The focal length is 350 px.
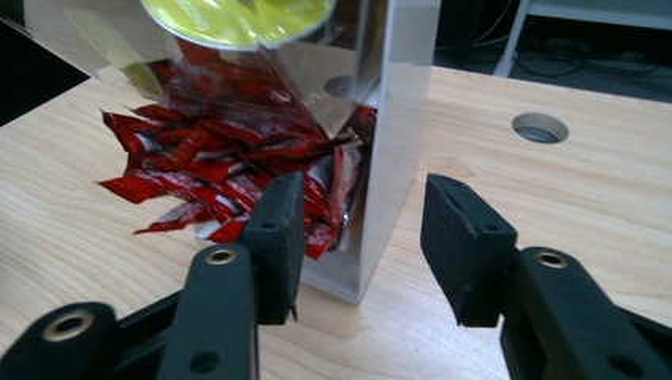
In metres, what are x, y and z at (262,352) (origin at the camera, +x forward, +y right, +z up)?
(0.204, -0.043, -0.097)

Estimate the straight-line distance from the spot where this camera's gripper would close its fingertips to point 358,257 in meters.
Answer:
0.092

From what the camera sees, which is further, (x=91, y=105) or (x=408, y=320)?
(x=91, y=105)

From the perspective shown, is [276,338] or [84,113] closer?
[276,338]

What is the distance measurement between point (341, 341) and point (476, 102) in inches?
11.21

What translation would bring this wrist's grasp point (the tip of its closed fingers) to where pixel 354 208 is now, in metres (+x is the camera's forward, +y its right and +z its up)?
(0.059, 0.001, -0.003)

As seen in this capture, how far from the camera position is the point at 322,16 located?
9.7 centimetres

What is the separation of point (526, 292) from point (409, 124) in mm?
156

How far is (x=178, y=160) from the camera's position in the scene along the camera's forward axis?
0.492ft

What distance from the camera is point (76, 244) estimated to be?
0.272m

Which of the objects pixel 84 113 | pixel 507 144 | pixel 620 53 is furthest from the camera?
pixel 620 53

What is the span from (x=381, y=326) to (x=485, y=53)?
183.3 centimetres

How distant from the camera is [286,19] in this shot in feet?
0.301

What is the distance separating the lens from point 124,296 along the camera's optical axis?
0.237 m

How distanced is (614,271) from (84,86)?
596mm

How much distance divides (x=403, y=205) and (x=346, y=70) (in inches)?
6.56

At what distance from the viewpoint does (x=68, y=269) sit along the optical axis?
0.256 m

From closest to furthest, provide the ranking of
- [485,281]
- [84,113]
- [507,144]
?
[485,281] < [507,144] < [84,113]

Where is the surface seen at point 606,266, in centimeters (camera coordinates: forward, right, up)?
(22.5, 17.9, -5.1)

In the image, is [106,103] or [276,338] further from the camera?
[106,103]

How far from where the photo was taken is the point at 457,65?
64.50 inches

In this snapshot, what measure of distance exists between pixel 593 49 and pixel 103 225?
216.2 cm

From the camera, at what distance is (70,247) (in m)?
0.270

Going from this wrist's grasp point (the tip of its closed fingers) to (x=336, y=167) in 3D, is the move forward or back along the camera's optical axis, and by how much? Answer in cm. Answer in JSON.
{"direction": "forward", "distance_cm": 4.3}

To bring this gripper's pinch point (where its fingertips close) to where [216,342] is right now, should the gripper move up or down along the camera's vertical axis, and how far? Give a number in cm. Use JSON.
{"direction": "down", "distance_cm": 1.6}

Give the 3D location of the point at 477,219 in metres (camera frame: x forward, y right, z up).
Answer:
(0.079, 0.033, -0.007)

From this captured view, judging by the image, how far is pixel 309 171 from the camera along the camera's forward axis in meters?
0.157
